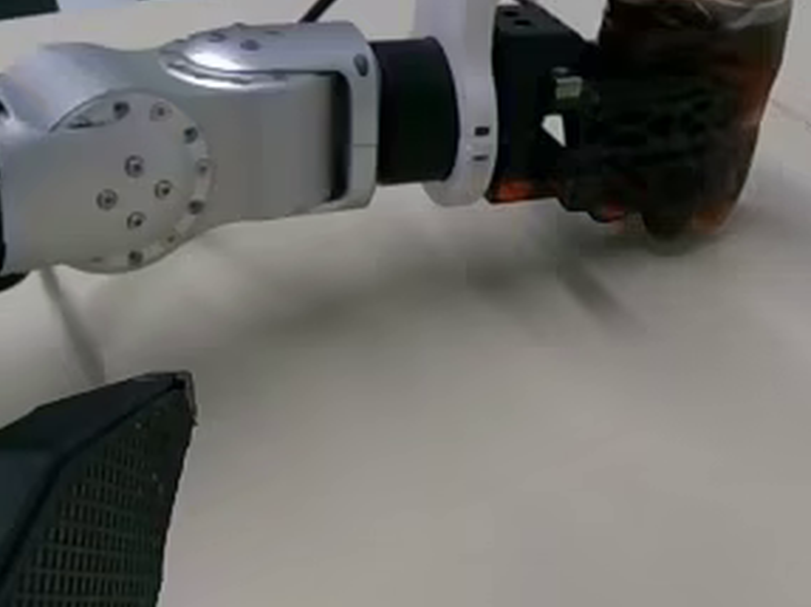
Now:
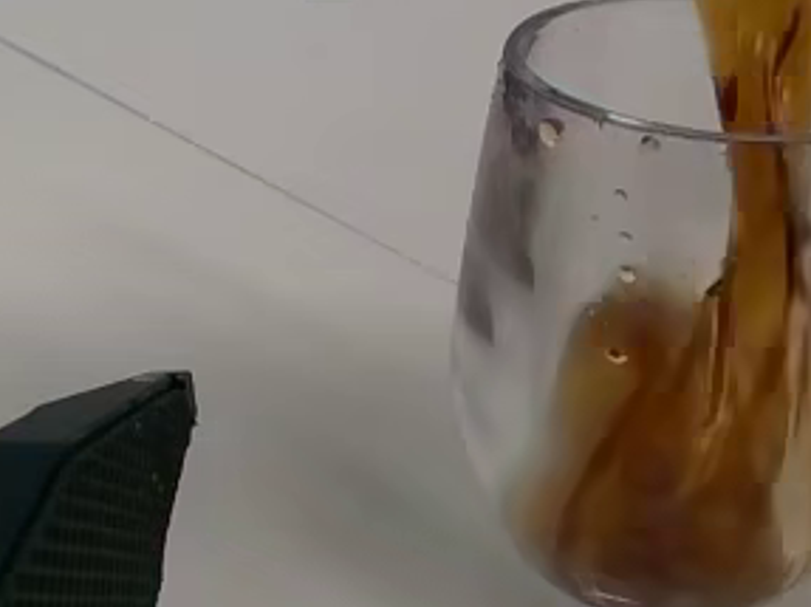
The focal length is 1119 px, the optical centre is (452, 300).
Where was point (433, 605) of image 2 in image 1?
out of view
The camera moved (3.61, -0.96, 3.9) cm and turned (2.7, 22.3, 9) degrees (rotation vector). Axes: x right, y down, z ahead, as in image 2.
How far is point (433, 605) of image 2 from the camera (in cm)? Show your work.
Same point in image 1: out of view, so can't triangulate
Depth by eye ≈ 28.9 cm
